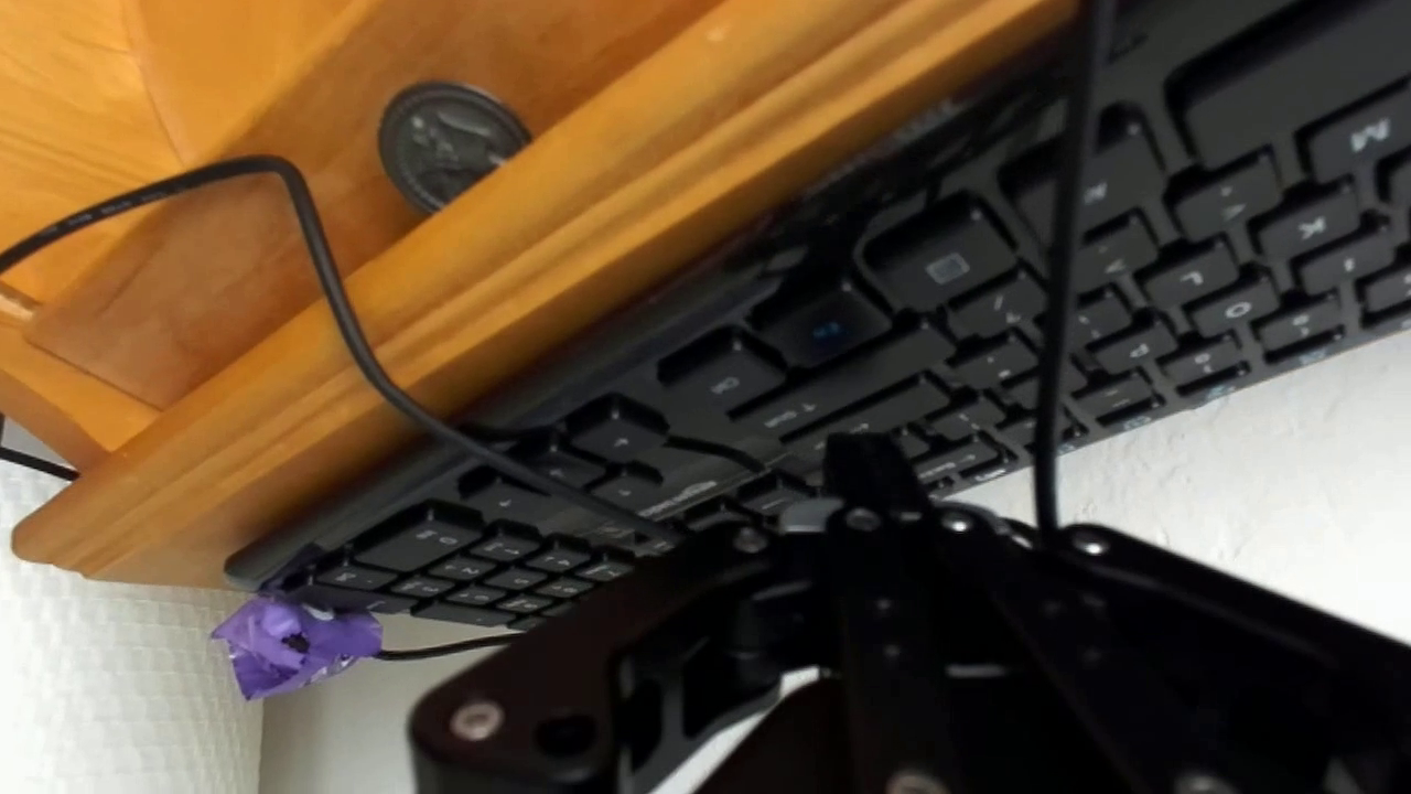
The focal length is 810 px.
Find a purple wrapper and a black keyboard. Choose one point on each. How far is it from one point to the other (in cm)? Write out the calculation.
Purple wrapper: pixel (295, 643), depth ≈ 24.2 cm
Black keyboard: pixel (850, 326), depth ≈ 14.6 cm
Difference across the image ≈ 17.2 cm
Depth difference = 24.2 - 14.6 = 9.6 cm
Distance = √(difference across the image² + depth difference²) = √(17.2² + 9.6²) = 19.7 cm
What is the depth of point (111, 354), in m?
0.224
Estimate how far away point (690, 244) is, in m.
0.143
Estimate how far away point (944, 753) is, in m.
0.072
